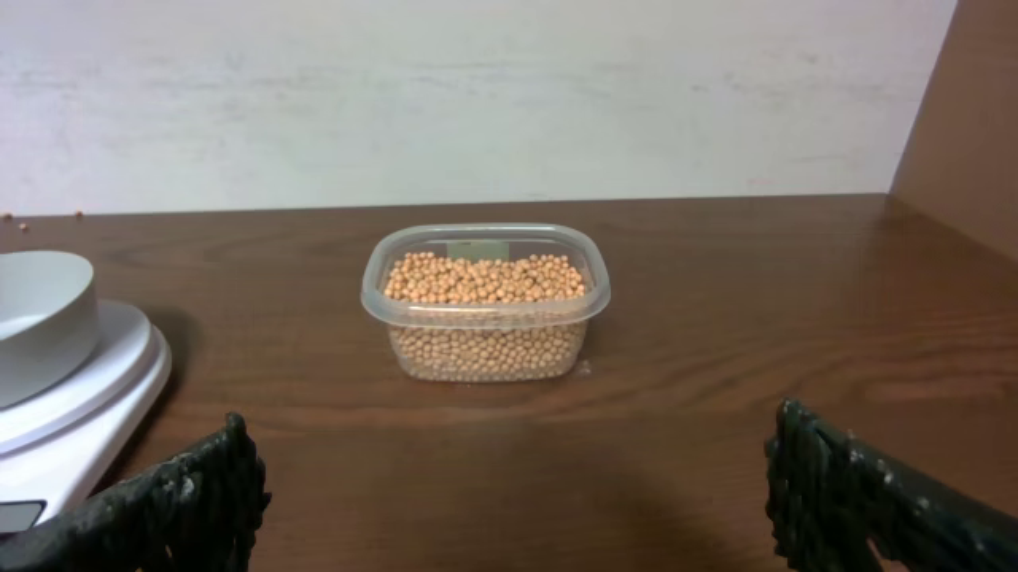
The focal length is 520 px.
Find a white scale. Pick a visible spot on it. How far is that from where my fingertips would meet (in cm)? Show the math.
Where the fingertips would meet: at (503, 472), depth: about 9.5 cm
White scale: at (69, 428), depth: about 28.6 cm
Forward = object depth - fingertip depth = 28.6 - 9.5 = 19.1 cm
Right of the fingertips: about -24.3 cm
Down from the fingertips: about 4.6 cm
Distance = sqrt(forward^2 + right^2 + down^2) = sqrt(19.1^2 + (-24.3)^2 + 4.6^2) = 31.2 cm
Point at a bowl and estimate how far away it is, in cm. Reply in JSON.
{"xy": [48, 291], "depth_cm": 33.1}
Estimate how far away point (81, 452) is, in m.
0.277
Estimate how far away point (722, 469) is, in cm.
28.8
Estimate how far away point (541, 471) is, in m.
0.290
